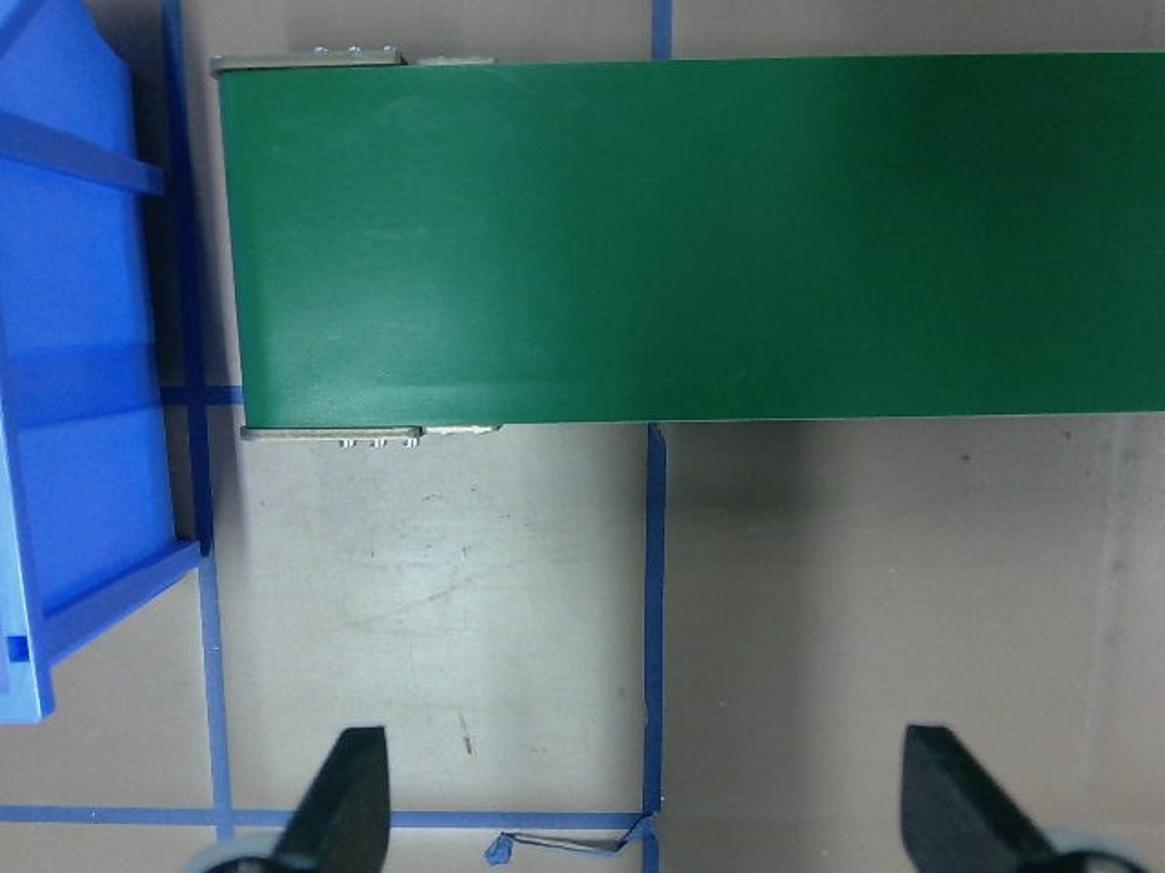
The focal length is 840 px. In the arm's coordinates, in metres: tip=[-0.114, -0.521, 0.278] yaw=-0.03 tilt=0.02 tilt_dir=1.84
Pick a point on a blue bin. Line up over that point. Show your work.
Blue bin: pixel (91, 550)
Where the gripper would land: (618, 497)
Gap right in the picture ~ -0.231 m
Gap up in the picture ~ -0.006 m
Picture right, in the arm's axes = (cos(yaw), sin(yaw)) = (cos(-0.03), sin(-0.03)) = (1.000, -0.030)
Picture up, in the arm's axes = (-sin(yaw), cos(yaw)) = (0.030, 1.000)
Move = gap right * picture right + gap up * picture up = -0.231 * (1.000, -0.030) + (-0.006) * (0.030, 1.000) = (-0.231, 0.001) m
Target = tip + move = (-0.114, -0.521) + (-0.231, 0.001) = (-0.345, -0.520) m
Length of the move = sqrt((-0.231)**2 + 0.001**2) = 0.231 m
Lined up before the move (within 0.02 m)? 0.231 >= 0.02, so no
